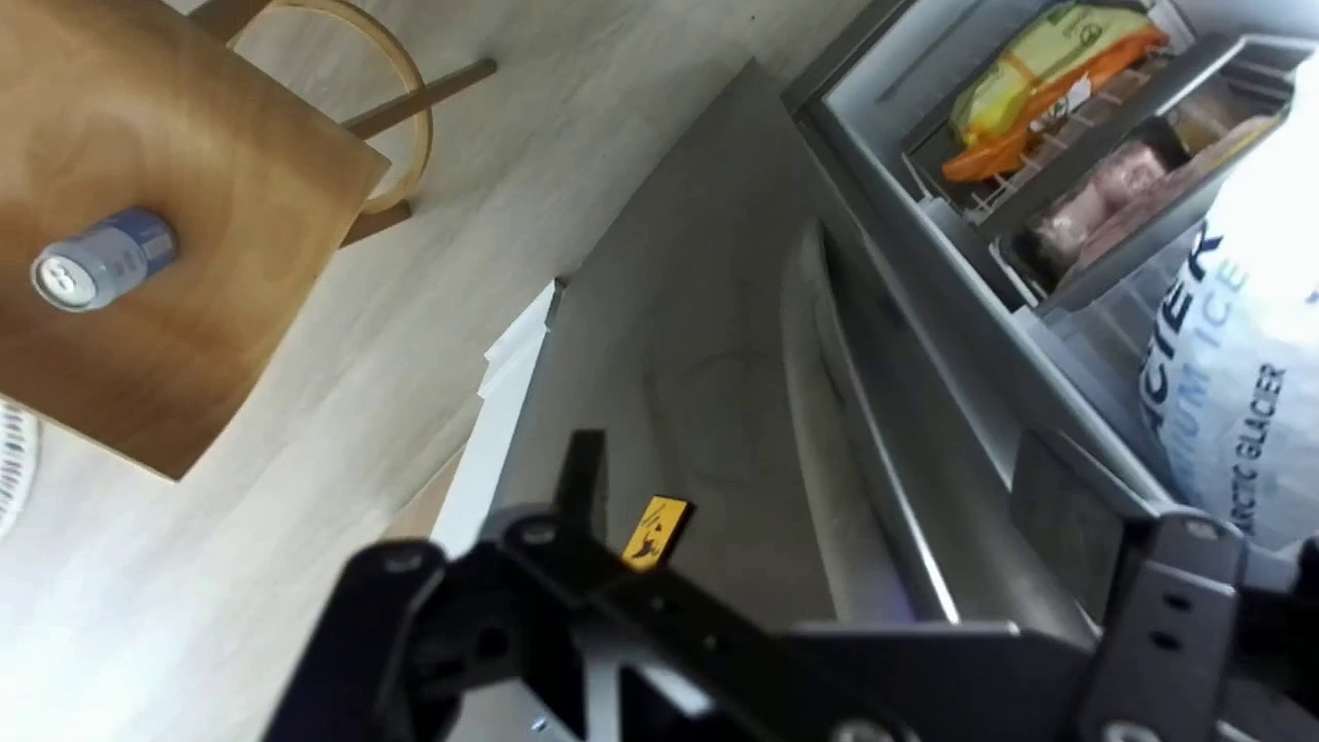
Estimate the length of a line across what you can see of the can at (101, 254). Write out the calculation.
Physical span ≈ 6.6 cm
Endpoints: (89, 229), (121, 294)
Span in pixels = √((121 - 89)² + (294 - 229)²) = 72 px
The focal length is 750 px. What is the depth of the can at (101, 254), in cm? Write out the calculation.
Distance from the camera = focal length × physical span / span in pixels = 750 × 6.6 / 72 = 68.8 cm
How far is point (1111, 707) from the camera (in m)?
0.072
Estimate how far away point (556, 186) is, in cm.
145.1
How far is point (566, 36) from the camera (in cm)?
131.3
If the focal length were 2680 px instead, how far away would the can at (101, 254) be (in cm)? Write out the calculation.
Distance from the camera = focal length × physical span / span in pixels = 2680 × 6.6 / 72 = 245.7 cm
